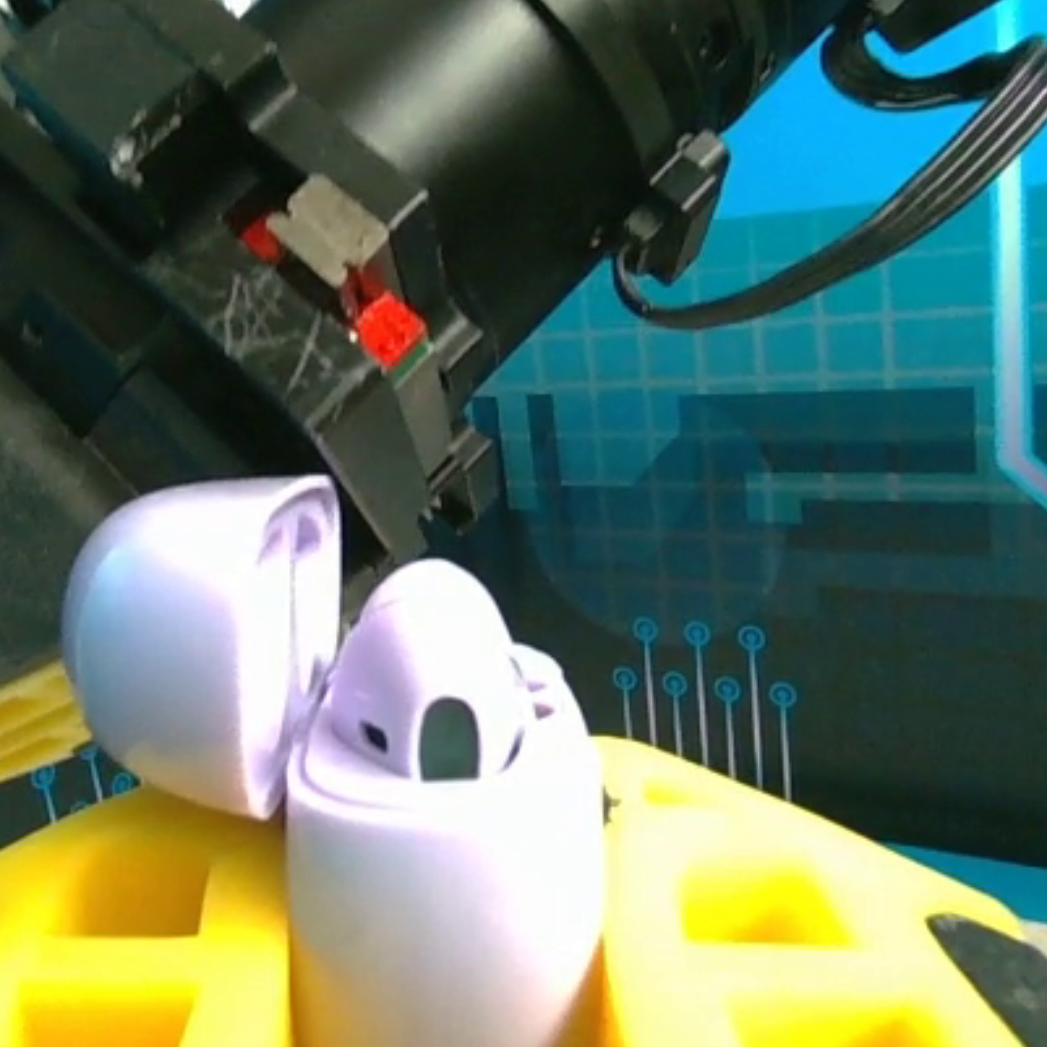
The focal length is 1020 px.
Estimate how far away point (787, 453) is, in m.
0.640
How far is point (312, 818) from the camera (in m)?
0.061
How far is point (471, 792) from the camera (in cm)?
6.1
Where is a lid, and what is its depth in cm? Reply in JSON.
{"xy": [207, 591], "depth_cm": 6.5}
